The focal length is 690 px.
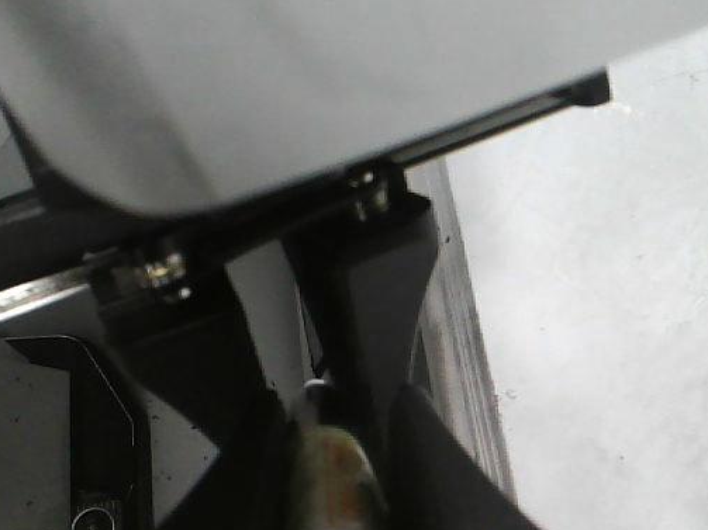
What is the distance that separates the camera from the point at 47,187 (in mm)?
103

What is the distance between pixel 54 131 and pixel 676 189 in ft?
0.769

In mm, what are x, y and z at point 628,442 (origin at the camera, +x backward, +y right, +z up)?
(-235, 91, -59)

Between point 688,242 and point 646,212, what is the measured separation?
0.057 feet

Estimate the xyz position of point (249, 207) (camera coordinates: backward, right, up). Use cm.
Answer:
(-11.6, -1.8, 1.0)

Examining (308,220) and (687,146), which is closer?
(308,220)

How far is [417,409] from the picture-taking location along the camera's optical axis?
0.109 meters

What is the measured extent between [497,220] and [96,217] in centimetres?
19.5

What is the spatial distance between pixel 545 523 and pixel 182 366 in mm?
175

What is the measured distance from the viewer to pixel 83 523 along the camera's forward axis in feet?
2.833

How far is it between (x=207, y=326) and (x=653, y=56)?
21.6cm

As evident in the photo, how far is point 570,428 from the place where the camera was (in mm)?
246

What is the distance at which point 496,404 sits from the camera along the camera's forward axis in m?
0.263

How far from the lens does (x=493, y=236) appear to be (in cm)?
27.8

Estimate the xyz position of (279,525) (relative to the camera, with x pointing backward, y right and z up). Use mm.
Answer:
(-78, -8, -29)

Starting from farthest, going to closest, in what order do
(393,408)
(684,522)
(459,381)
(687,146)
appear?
1. (459,381)
2. (687,146)
3. (684,522)
4. (393,408)

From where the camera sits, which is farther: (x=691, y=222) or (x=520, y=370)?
(x=520, y=370)

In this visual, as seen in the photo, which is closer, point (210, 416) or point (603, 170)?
point (210, 416)

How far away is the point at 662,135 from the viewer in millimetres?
251

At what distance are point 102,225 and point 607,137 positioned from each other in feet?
0.676

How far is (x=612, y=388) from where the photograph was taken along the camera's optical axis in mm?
241

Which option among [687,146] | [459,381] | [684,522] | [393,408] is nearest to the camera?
[393,408]

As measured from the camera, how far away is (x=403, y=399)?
4.46 inches
